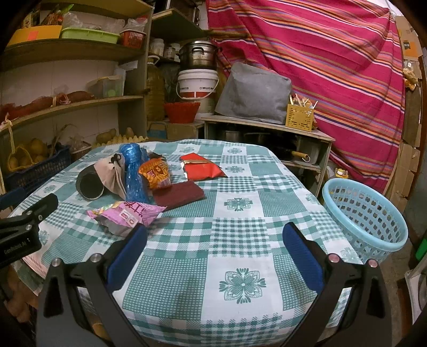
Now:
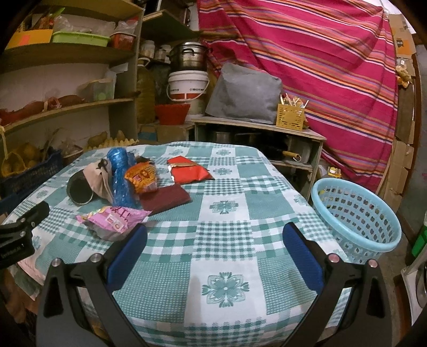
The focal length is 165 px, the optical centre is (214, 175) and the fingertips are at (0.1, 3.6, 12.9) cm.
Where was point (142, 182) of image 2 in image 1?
[156, 177]
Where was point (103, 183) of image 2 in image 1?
[116, 178]
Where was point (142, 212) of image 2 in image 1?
[157, 208]
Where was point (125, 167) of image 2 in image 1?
[139, 162]
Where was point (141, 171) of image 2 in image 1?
[155, 167]
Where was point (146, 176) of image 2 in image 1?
[160, 172]
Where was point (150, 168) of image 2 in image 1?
[163, 164]
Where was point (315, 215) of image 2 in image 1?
[327, 213]
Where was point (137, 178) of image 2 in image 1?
[151, 173]
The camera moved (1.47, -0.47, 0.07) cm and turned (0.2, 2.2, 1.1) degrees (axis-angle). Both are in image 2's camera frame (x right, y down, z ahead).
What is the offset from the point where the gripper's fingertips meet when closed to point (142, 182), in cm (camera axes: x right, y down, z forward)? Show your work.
Same point in image 1: (156, 177)
Lens distortion: small
Without the rotation = (156, 177) rotated by (-0.2, -2.2, -1.1) degrees = (149, 179)
Disparity in x = 149 − 142 = 7 px, too small to triangulate
Estimated depth ≈ 26.8 cm
Right of the camera ≈ -12.6 cm
Down from the camera ≈ 1.2 cm
From the fingertips = (right, down, depth) − fingertips = (-12.6, 1.2, 26.8) − (0.1, 3.6, 12.9) = (-12.7, -2.4, 13.9) cm
If I closed now, would that point be between the fingertips? no
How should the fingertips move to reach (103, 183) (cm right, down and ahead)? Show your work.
Same point in image 1: (116, 178)
Lens distortion: too large to triangulate
Estimated depth ≈ 23.3 cm
Right of the camera ≈ -18.8 cm
Down from the camera ≈ 1.4 cm
From the fingertips = (right, down, depth) − fingertips = (-18.8, 1.4, 23.3) − (0.1, 3.6, 12.9) = (-18.9, -2.2, 10.4) cm
If I closed now, would that point be between the fingertips? no
